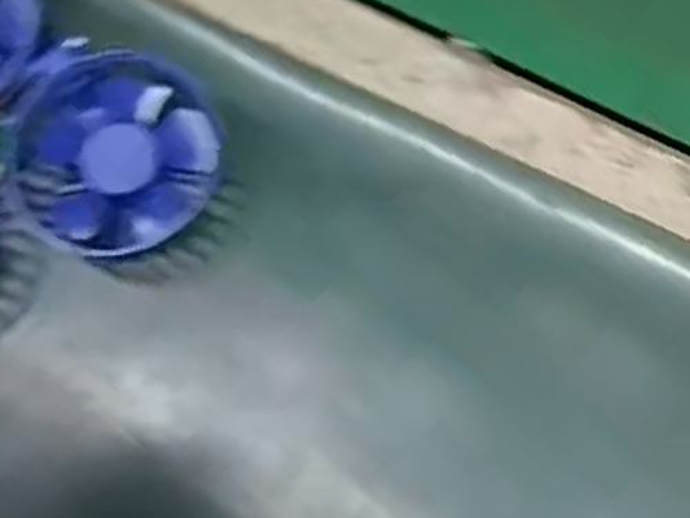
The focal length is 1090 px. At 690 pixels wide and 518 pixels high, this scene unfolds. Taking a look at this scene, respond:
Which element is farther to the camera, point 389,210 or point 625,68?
point 625,68

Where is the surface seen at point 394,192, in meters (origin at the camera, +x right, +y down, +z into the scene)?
(0.022, -0.029, 0.476)

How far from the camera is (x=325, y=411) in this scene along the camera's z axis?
46.0 cm

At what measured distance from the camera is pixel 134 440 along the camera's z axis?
1.512 ft

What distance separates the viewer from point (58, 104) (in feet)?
1.624

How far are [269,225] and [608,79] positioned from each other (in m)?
0.271

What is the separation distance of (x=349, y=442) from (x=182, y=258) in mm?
110

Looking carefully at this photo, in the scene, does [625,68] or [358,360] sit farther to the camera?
[625,68]

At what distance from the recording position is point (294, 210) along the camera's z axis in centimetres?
48.3

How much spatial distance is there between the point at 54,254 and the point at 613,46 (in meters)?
0.346

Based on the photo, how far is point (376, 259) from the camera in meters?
0.473

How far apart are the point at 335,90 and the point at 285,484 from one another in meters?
0.171

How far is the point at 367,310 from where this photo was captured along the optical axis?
0.468 m

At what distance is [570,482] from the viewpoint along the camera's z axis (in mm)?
433

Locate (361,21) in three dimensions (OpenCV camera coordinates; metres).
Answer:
(0.008, -0.111, 0.504)

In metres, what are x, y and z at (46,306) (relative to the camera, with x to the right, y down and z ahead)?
(-0.131, 0.020, 0.494)

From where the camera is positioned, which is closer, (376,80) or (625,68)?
(376,80)

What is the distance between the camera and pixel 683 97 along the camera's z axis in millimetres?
661

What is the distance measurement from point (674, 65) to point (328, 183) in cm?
28.3

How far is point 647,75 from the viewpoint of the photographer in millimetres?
653

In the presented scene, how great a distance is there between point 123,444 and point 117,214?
0.098 m
